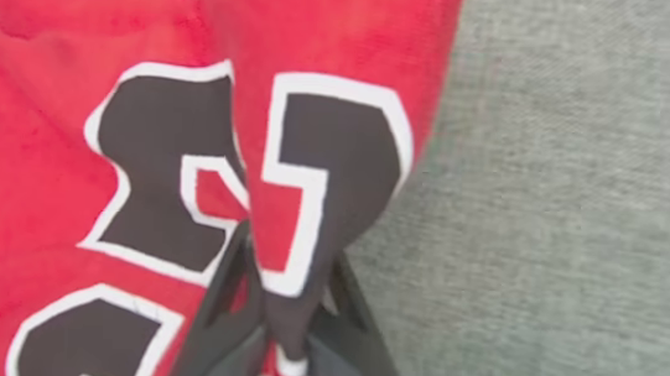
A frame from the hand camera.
The scene depth at the point at [463, 290] is 13.1 cm.
The distance from the point at [545, 200] to the point at [609, 165] is 1.4 cm.
From the viewpoint of this photo, the point at [445, 234] is 13.3 cm away.
From the viewpoint of this photo, the point at [549, 47] is 13.2 cm away.
The point at [545, 200] is at a depth of 12.8 cm.
Seen from the camera, the point at [437, 324] lies at a depth of 13.2 cm.
Measured point to point, the point at [463, 290] and the point at [561, 270] are 1.9 cm apart.
The Euclidean distance from the point at [437, 324] to the point at [549, 47] measures 6.2 cm.
